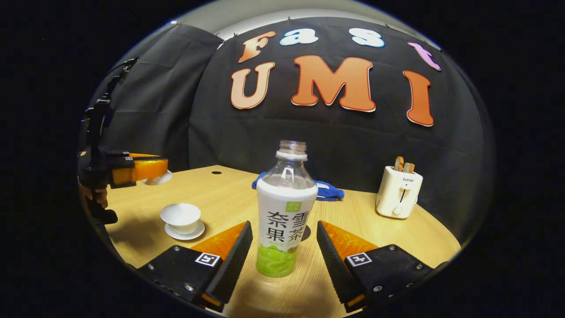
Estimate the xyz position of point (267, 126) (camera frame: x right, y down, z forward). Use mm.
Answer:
(-77, -191, 644)

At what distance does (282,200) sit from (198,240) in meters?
0.233

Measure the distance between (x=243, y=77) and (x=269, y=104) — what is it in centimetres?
30.1

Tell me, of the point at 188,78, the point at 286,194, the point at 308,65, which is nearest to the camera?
the point at 286,194

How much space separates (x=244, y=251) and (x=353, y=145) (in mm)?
537

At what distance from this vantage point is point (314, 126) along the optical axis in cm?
55.4

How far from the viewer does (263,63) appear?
0.593 meters

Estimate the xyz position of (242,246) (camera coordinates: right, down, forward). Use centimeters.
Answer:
(-3.6, 8.2, 9.9)

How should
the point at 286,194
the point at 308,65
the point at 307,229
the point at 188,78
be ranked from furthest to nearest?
the point at 188,78 → the point at 308,65 → the point at 307,229 → the point at 286,194

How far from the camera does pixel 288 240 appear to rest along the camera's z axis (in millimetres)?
127

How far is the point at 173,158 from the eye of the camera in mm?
773

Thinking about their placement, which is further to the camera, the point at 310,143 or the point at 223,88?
the point at 223,88

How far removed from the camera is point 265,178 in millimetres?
131

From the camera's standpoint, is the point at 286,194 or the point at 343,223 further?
the point at 343,223

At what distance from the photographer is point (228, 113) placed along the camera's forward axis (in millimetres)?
733

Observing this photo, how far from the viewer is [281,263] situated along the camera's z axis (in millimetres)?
133

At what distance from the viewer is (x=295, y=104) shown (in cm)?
56.3

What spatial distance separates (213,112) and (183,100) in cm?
32.8

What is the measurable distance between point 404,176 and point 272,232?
37.8 centimetres

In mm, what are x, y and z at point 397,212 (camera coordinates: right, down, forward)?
(332, 164, 289)

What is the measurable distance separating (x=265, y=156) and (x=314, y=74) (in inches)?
19.53

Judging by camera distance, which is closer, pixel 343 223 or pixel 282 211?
pixel 282 211

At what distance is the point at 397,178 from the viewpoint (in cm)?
29.4
